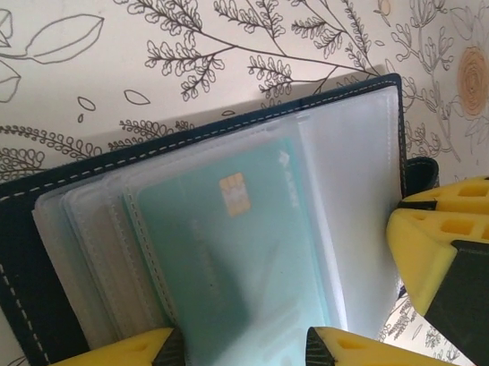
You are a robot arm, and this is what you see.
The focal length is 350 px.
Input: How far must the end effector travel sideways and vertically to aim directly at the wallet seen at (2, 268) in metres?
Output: It needs 0.055 m left and 0.027 m up.
